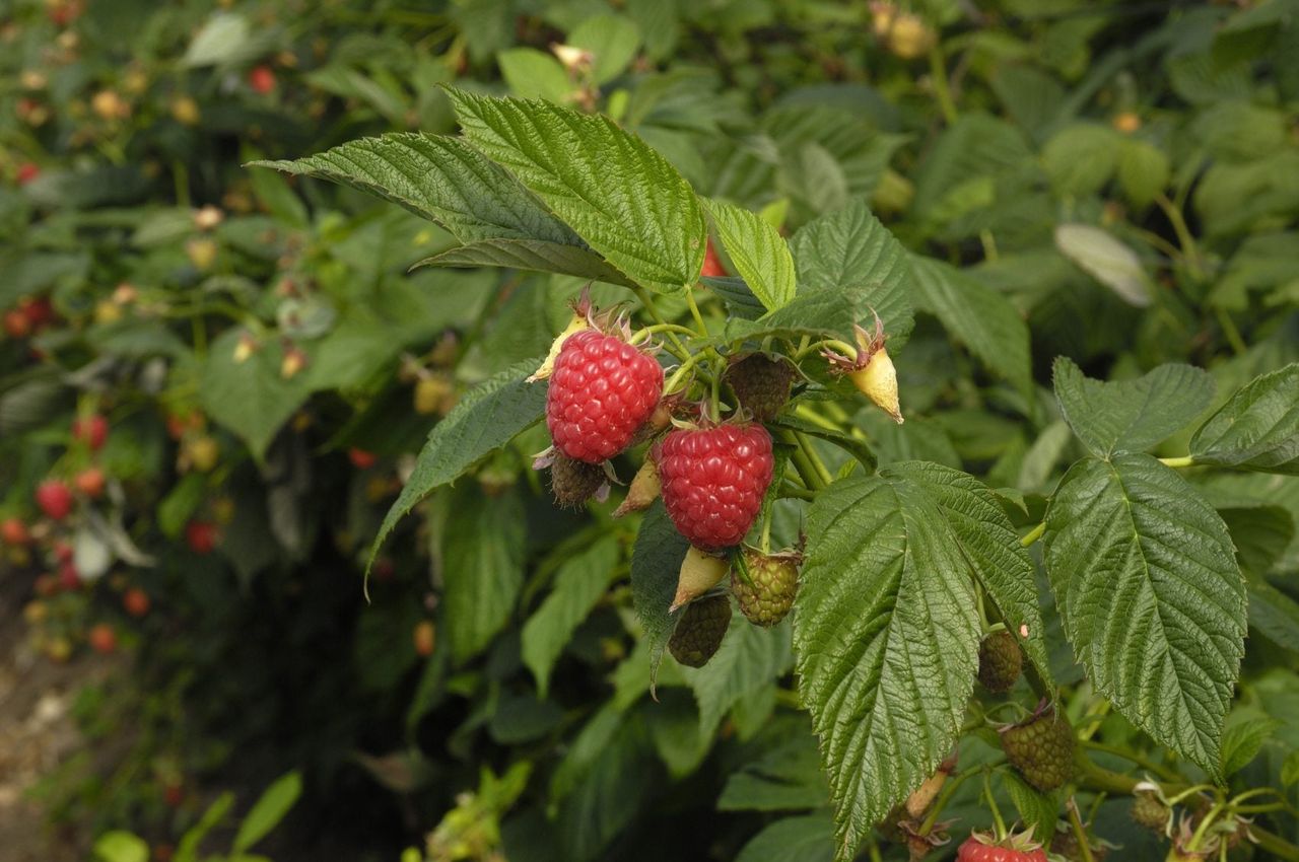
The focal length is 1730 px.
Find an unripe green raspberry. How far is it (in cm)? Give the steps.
Pixel: (1040, 749)
Edges: (1028, 721), (1057, 786)
Apparent size = sqrt((1057 - 1028)^2 + (786 - 721)^2) = 71 px
True size ≈ 1.3 cm
Distance from the camera = focal length * true size / apparent size = 1730 * 1.3 / 71 = 31.7 cm
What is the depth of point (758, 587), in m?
0.299
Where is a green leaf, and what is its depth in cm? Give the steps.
Pixel: (436, 185)
Edges: (250, 163), (579, 239)
Apparent size = sqrt((579 - 250)^2 + (239 - 163)^2) = 338 px
True size ≈ 6.0 cm
Distance from the camera = focal length * true size / apparent size = 1730 * 6.0 / 338 = 30.7 cm
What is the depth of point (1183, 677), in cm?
30.1
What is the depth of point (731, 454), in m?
0.285
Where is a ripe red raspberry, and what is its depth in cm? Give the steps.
Pixel: (601, 394)
Edges: (575, 458), (621, 339)
Apparent size = sqrt((621 - 575)^2 + (458 - 339)^2) = 128 px
True size ≈ 2.1 cm
Distance from the camera = focal length * true size / apparent size = 1730 * 2.1 / 128 = 28.4 cm
